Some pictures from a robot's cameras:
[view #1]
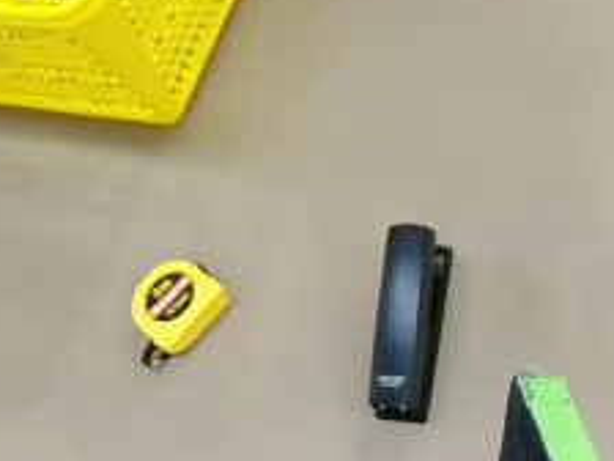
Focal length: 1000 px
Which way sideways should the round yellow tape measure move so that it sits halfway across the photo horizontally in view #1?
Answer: right
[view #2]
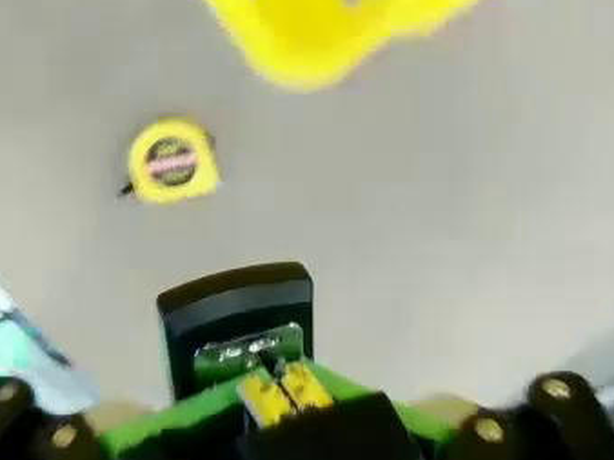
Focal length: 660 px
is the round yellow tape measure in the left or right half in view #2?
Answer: left
